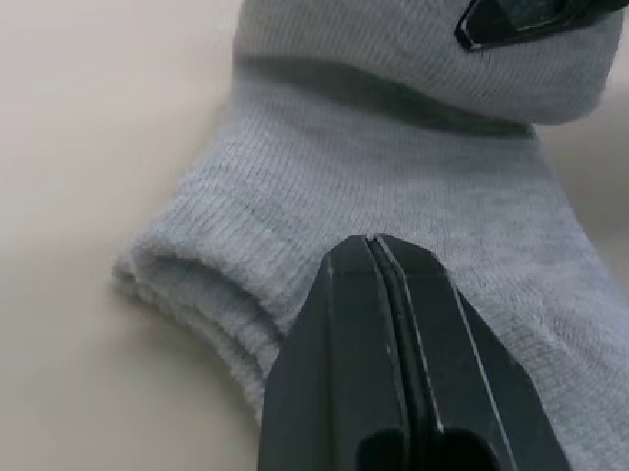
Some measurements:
1. Is it the point at column 323, row 17 or the point at column 595, row 390 that's farther from the camera?
the point at column 323, row 17
2. Is it the point at column 570, row 100 or the point at column 252, row 163 that's farther from the camera?
the point at column 570, row 100
3. Can you tell how far the point at column 474, row 275 is from the camera?
around 10.4 cm
4. The point at column 278, row 315 is how far from the camera?
around 8.8 cm
5. the camera and the point at column 519, row 338 more than 4 cm apart?
yes
6. Can you estimate how far the point at column 595, row 390 is from the point at column 474, row 275?
around 2.7 cm
7. What's the distance between the point at column 570, row 100 and the point at column 323, row 17?
around 6.3 cm
